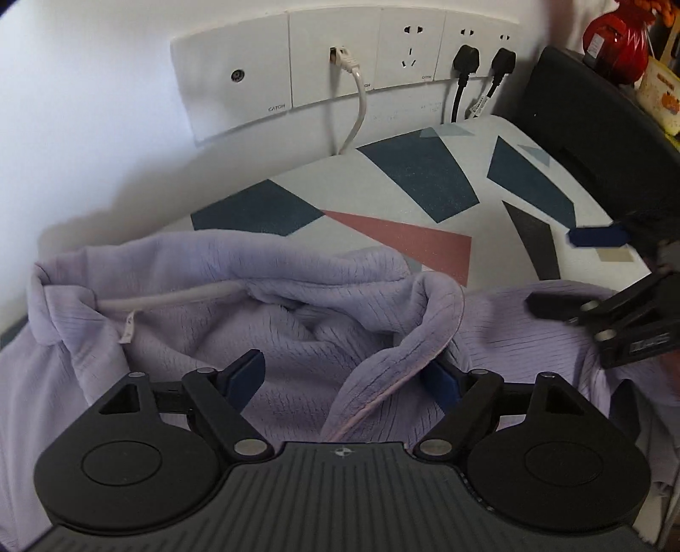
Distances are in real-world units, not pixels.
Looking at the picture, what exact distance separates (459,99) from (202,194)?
1.010 ft

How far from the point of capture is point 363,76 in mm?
249

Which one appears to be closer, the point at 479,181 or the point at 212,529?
the point at 212,529

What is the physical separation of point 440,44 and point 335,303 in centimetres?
29.5

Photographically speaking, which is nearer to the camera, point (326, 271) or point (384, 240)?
point (326, 271)

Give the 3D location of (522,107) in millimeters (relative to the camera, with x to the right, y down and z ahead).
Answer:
(256, -245, 348)

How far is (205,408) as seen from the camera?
7.3 centimetres

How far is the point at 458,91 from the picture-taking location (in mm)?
309

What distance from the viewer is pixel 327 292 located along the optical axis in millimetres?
164

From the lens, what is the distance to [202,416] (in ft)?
0.23

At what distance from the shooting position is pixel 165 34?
0.14 metres

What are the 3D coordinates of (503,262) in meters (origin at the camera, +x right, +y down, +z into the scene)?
(0.132, -0.014, 0.235)

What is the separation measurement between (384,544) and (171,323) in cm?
18.0

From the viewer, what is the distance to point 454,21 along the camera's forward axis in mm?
233

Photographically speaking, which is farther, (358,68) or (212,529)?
(358,68)

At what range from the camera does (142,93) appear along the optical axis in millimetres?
159

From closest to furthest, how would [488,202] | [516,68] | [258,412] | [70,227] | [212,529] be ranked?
[212,529], [258,412], [70,227], [488,202], [516,68]

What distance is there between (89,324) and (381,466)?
190 mm

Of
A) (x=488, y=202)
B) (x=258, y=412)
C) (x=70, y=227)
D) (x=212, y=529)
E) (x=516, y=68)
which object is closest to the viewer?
(x=212, y=529)

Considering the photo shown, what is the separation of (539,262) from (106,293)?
1.121 ft

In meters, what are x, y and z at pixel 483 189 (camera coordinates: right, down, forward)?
(0.137, -0.087, 0.277)

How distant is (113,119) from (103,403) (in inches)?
7.82

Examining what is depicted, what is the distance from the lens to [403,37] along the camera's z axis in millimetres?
231
